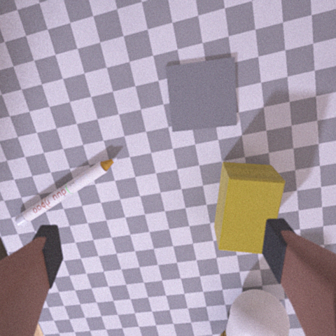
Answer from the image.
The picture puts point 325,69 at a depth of 0.229 m.
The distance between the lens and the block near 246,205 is 0.227 m.
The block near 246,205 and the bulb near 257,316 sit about 0.102 m from each other.
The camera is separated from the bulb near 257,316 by 0.258 m.
